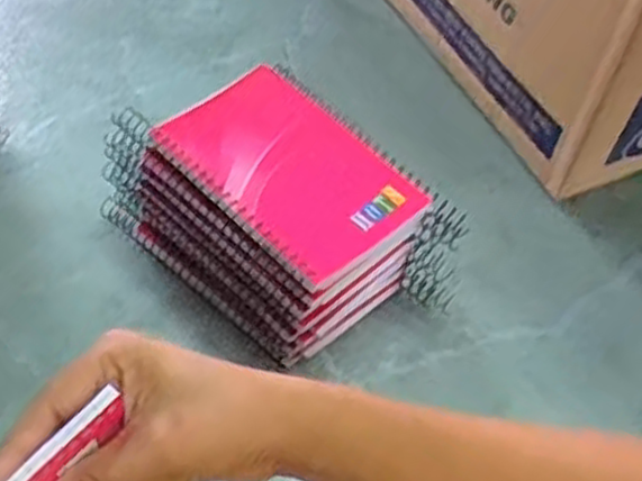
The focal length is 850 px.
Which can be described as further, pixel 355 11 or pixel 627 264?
pixel 355 11

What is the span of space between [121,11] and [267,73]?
0.710ft

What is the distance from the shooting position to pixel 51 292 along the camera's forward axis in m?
0.485

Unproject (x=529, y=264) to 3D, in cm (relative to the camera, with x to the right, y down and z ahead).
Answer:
(12.3, 1.5, 51.8)

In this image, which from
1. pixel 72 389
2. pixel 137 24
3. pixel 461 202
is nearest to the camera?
pixel 72 389

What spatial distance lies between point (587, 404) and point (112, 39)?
1.343 feet

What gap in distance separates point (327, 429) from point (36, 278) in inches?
9.19

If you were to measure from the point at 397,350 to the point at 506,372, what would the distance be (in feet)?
0.201

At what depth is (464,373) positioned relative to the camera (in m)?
0.479

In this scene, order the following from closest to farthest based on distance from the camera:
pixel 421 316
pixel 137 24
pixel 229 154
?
1. pixel 229 154
2. pixel 421 316
3. pixel 137 24

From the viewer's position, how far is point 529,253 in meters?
0.523

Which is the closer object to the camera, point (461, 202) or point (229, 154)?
point (229, 154)

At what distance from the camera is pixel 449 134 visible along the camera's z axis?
1.869ft

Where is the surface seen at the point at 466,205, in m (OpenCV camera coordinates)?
(0.091, -0.022, 0.547)

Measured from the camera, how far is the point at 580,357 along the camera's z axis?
0.489m

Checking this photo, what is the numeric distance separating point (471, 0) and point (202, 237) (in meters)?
0.245

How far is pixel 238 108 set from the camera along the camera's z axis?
18.17 inches

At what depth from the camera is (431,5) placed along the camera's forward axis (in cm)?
60.1

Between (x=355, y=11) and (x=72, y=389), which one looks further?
(x=355, y=11)

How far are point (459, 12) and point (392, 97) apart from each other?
69 millimetres

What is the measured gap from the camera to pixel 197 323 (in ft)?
1.582

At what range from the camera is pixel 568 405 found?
473mm

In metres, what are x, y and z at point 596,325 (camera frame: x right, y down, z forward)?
(0.157, 0.049, 0.501)
